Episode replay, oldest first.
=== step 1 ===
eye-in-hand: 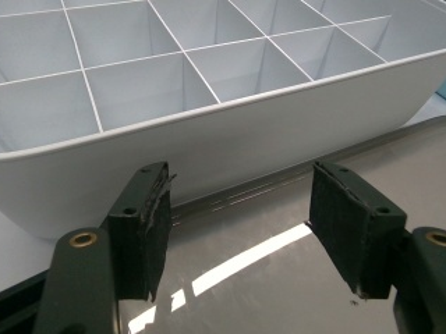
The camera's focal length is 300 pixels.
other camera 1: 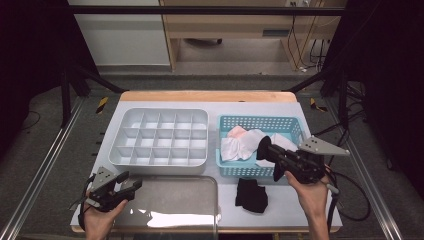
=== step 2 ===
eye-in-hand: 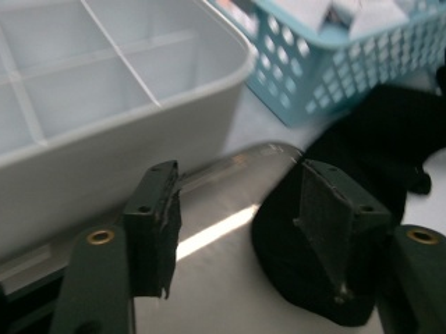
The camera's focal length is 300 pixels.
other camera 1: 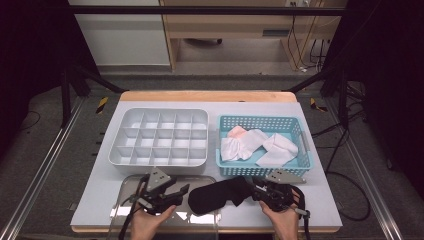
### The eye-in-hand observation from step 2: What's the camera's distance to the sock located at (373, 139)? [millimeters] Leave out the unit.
232

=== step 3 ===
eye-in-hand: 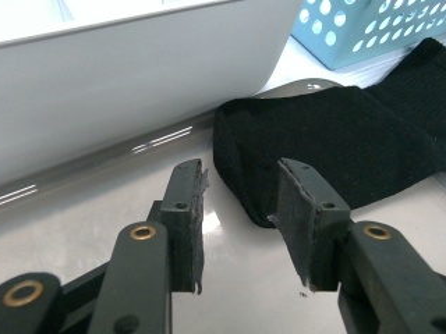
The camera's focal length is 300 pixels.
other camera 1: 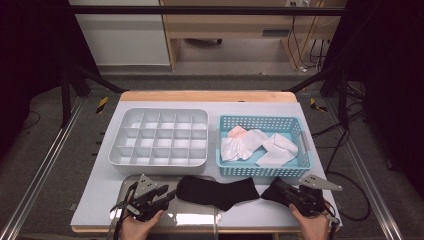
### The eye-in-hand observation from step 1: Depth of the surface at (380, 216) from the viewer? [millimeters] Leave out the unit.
71

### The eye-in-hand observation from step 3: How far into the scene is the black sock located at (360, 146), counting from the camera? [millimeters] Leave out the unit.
184

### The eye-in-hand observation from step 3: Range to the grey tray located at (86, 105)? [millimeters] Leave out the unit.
124

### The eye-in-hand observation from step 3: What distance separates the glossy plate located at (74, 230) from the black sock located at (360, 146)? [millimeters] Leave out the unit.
162

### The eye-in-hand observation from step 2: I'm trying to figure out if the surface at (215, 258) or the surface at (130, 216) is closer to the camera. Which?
surface at (130, 216)

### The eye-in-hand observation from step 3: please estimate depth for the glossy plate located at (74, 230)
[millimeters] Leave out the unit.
133

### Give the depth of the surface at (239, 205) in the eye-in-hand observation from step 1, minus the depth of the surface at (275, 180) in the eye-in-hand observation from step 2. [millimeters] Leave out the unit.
-29

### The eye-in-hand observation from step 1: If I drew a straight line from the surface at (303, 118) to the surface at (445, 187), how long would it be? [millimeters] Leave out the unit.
126

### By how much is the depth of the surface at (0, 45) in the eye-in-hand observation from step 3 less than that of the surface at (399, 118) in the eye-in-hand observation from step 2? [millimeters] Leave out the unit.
139

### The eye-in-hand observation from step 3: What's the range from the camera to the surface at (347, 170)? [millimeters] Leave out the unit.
173

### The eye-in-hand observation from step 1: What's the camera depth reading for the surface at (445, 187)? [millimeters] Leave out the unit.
212

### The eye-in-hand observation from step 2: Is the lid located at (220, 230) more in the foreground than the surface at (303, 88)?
yes

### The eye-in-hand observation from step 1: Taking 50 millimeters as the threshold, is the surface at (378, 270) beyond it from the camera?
yes

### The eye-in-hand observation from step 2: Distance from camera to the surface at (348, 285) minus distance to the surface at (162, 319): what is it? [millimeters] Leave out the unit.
-74

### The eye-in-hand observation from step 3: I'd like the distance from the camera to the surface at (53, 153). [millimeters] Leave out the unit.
137

